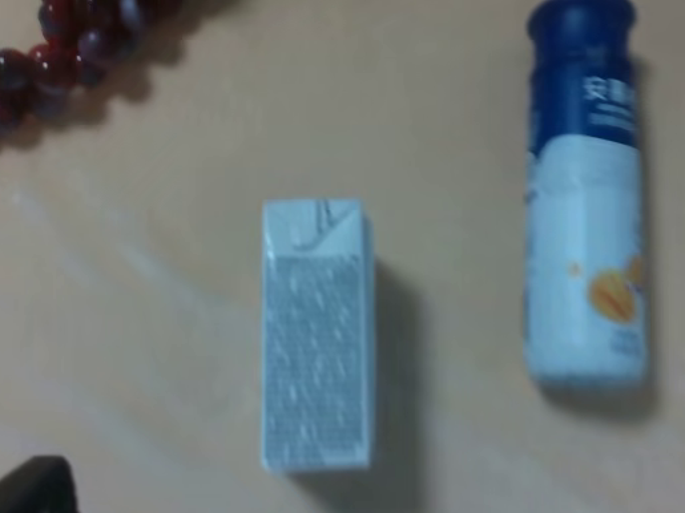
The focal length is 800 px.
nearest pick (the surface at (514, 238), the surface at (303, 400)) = the surface at (303, 400)
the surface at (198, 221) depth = 0.392 m
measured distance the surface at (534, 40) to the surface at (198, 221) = 0.182 m
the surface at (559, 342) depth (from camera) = 0.334 m
